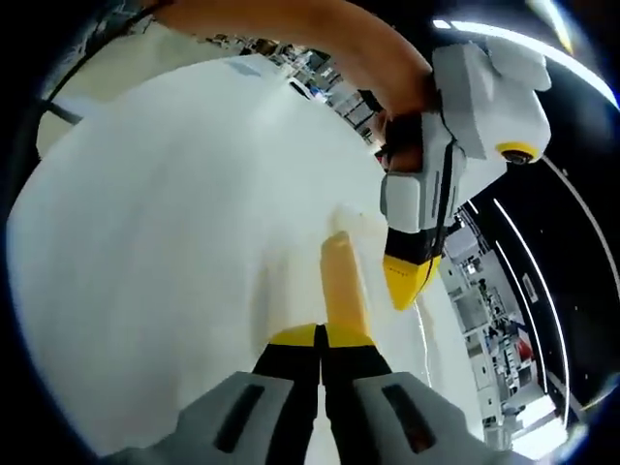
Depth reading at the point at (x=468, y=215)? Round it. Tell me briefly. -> The distance from the camera to the point at (x=468, y=215) is 5.14 m.
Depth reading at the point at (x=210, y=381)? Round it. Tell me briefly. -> The distance from the camera to the point at (x=210, y=381) is 0.09 m.
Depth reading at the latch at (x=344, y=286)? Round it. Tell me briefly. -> The distance from the camera to the latch at (x=344, y=286) is 0.13 m.
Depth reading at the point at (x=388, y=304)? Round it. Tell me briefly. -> The distance from the camera to the point at (x=388, y=304) is 0.32 m.
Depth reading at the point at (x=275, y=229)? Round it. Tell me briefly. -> The distance from the camera to the point at (x=275, y=229) is 0.22 m.
